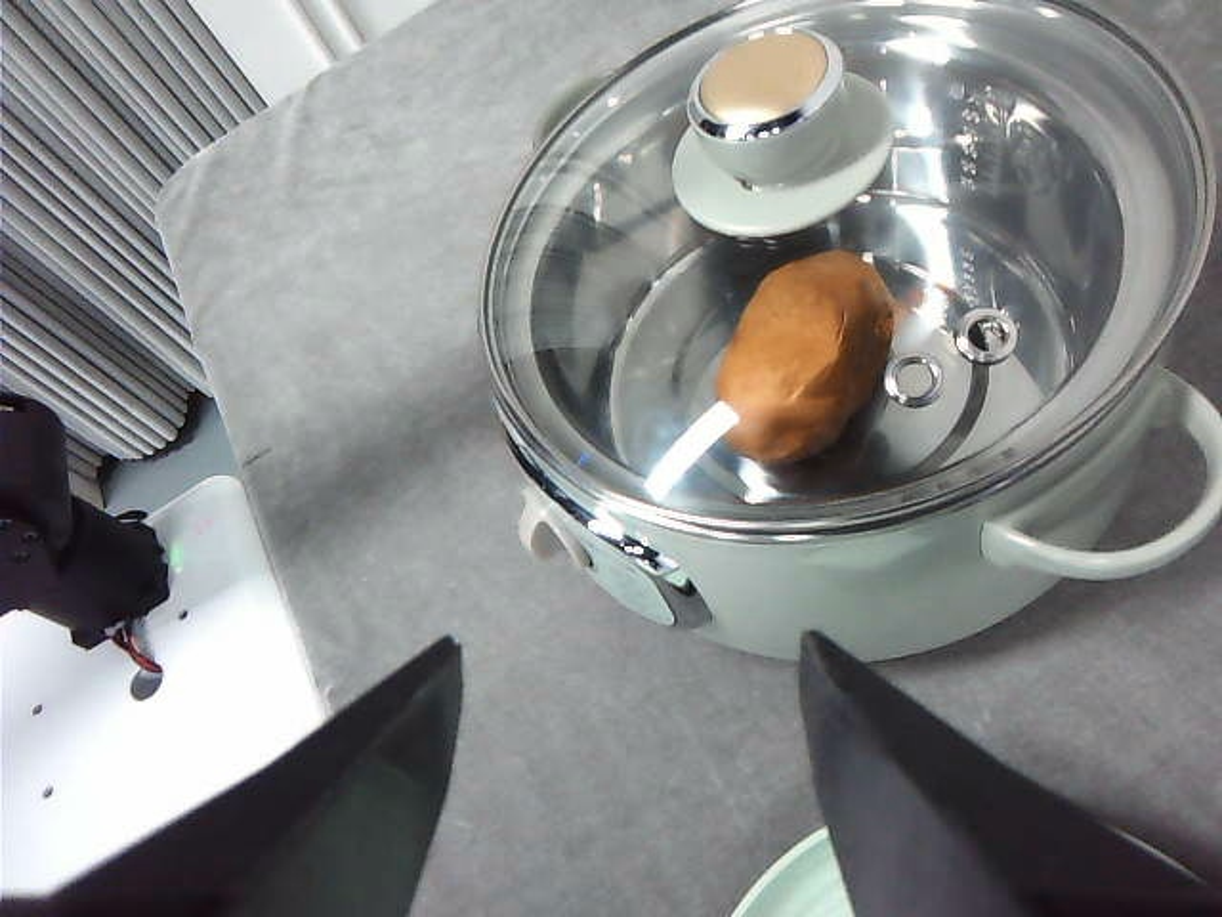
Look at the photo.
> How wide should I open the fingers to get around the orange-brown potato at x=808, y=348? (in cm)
about 6 cm
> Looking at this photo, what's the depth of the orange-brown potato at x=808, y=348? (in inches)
about 12 in
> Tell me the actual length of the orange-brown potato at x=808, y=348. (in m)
about 0.09 m
